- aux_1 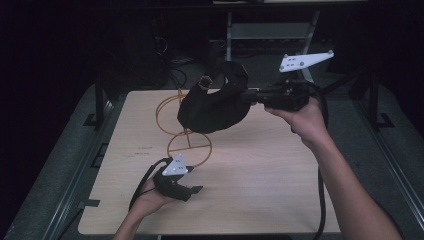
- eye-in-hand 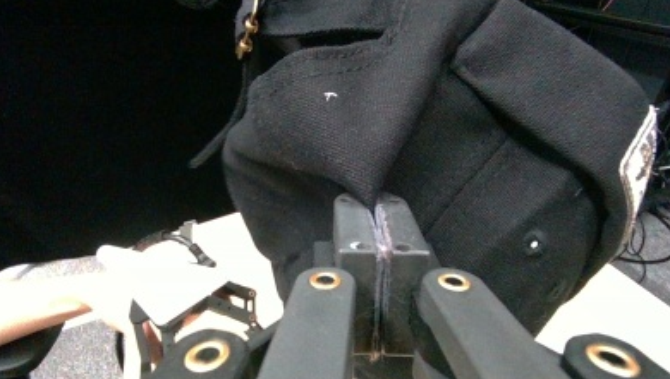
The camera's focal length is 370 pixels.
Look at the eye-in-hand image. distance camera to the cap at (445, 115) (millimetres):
120
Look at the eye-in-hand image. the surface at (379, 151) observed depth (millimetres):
103
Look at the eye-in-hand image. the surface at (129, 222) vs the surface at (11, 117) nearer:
surface at (11, 117)
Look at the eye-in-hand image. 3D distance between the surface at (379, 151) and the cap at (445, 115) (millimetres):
32
